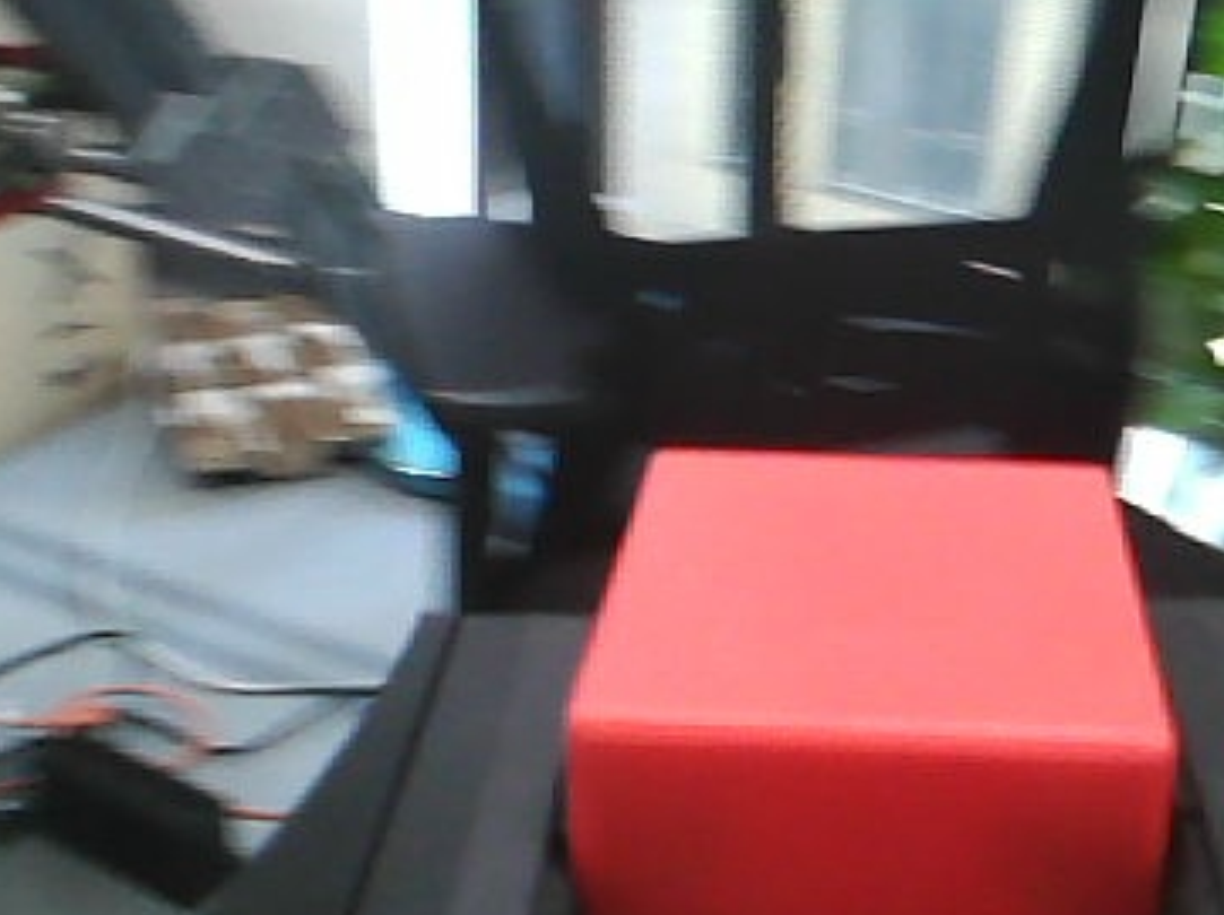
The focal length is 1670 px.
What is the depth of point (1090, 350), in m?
1.25
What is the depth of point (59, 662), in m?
1.65
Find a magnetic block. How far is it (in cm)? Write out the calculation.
Pixel: (873, 777)
Edge pixels: (567, 791), (1174, 791)
Size in the image = 1174 − 567 = 607 px
Real size ≈ 2.9 cm
Depth = focal length × real size / size in the image = 1670 × 2.9 / 607 = 8.0 cm
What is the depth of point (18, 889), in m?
1.40
